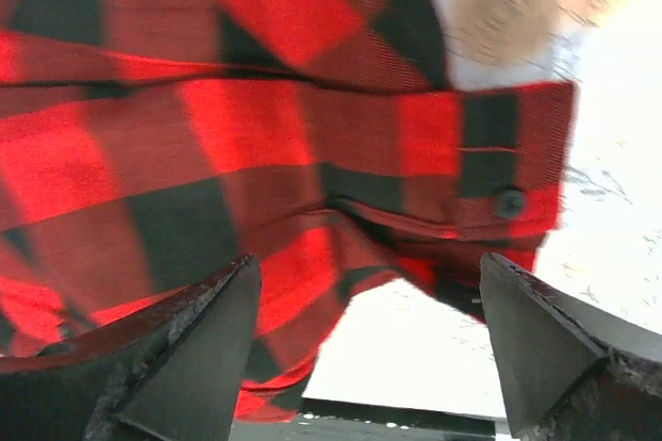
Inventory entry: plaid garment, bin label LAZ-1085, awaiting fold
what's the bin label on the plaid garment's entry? The bin label is LAZ-1085.
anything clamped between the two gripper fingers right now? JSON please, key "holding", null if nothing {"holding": null}
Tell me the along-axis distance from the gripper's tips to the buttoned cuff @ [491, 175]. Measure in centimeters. 3.4cm.
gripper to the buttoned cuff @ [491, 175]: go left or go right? Right.
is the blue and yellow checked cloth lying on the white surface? The checked cloth there is red and black, not blue and yellow.
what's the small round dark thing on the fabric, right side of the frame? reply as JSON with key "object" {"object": "button"}
